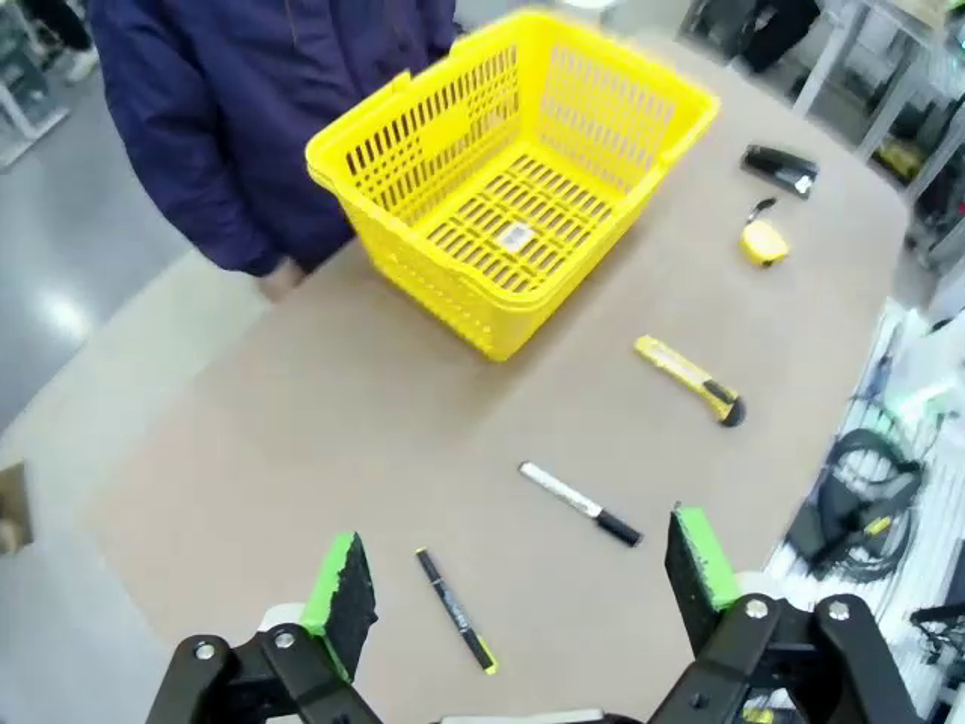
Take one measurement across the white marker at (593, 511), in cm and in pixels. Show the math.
True size ~ 13.8 cm
Endpoints: (522, 464), (639, 542)
Size in the image = sqrt((639 - 522)**2 + (542 - 464)**2) = 141 px
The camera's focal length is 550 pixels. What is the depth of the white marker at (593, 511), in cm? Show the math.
Distance = focal length * true size / size in the image = 550 * 13.8 / 141 = 53.8 cm
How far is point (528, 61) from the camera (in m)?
0.578
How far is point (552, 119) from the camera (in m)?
0.639
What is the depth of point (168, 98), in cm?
48.7
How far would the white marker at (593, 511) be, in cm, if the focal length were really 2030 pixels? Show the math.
Distance = focal length * true size / size in the image = 2030 * 13.8 / 141 = 198.7 cm
